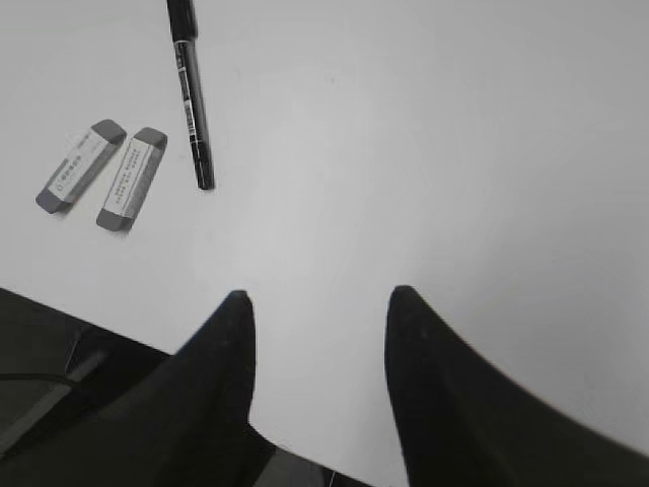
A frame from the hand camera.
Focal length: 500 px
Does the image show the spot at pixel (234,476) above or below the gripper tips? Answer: In the image, the spot at pixel (234,476) is below the gripper tips.
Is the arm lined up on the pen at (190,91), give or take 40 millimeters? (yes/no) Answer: No
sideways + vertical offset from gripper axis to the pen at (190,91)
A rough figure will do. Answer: To line the gripper up with the pen at (190,91) in its own frame, it should move 0.07 meters to the left and 0.02 meters up.
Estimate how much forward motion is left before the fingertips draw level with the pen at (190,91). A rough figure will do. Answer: For the fingertips to be even with the pen at (190,91), the arm must advance 0.20 meters.
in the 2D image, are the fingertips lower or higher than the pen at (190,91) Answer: The fingertips are lower in the 2D image.
